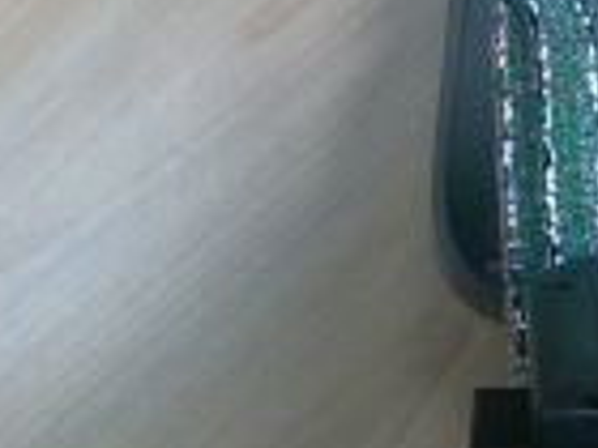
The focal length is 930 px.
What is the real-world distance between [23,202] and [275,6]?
0.257ft

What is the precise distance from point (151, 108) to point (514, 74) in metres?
0.133

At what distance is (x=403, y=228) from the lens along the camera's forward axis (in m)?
0.234

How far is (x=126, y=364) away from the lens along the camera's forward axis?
239mm

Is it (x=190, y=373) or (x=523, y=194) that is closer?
(x=523, y=194)

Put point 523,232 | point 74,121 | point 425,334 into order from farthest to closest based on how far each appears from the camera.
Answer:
1. point 74,121
2. point 425,334
3. point 523,232

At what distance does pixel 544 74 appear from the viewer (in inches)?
5.02

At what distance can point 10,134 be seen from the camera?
0.252m

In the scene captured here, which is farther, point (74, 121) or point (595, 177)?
point (74, 121)

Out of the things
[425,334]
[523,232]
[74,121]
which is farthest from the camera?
[74,121]

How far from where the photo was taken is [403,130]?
238mm

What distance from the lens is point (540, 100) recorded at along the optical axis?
127mm

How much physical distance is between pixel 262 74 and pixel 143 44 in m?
0.030

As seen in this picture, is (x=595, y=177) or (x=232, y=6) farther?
(x=232, y=6)

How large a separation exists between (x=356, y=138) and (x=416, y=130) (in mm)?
15

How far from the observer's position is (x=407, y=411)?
227mm

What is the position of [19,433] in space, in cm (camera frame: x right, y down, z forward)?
(-6.5, 5.1, 24.1)

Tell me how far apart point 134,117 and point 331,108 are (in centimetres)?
4.8

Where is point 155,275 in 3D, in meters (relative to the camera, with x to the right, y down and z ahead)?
(-0.033, 0.013, 0.242)

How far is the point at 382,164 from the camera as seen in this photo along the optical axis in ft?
0.779

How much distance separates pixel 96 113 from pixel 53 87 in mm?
12

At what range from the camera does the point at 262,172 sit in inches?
9.51

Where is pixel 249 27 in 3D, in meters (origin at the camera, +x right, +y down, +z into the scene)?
(-0.011, -0.049, 0.248)
